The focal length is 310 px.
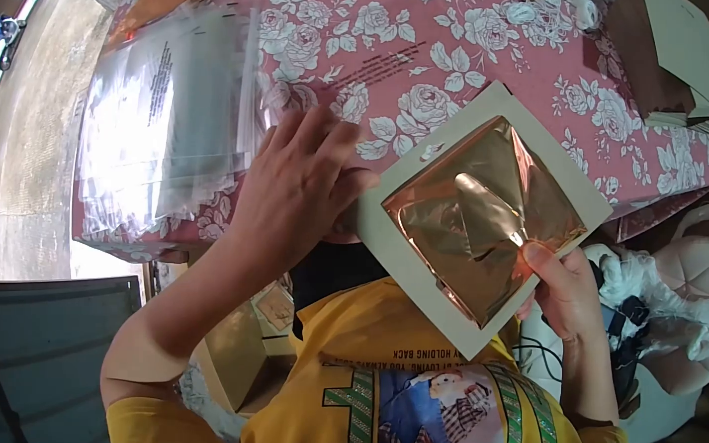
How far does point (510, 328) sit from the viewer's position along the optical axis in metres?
0.431

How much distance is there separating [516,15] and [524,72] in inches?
2.89

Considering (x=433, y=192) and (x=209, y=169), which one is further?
(x=209, y=169)

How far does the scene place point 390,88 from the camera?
26.2cm

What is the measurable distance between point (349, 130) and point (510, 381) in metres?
0.231

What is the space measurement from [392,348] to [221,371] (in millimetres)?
758

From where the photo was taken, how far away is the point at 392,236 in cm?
24.5

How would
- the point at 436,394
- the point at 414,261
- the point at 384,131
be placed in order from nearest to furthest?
1. the point at 436,394
2. the point at 414,261
3. the point at 384,131

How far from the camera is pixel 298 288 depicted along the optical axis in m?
0.570

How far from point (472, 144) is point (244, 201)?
190 millimetres

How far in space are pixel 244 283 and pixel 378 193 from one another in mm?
132

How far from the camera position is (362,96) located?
26.6cm

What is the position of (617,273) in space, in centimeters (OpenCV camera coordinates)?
(57.1, 13.5, 48.0)

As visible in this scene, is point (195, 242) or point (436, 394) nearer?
point (436, 394)

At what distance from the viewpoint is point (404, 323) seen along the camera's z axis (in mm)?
290

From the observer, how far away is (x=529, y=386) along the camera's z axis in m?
0.188

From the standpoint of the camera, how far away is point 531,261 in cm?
22.9

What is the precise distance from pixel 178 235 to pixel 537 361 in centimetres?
70.2

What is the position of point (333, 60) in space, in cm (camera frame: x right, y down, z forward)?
(-2.3, -15.8, 27.1)

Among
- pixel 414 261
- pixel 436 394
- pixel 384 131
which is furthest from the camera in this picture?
pixel 384 131

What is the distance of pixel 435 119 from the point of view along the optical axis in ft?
0.845

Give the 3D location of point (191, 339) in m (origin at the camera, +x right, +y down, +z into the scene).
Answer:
(-0.132, 0.099, 0.209)
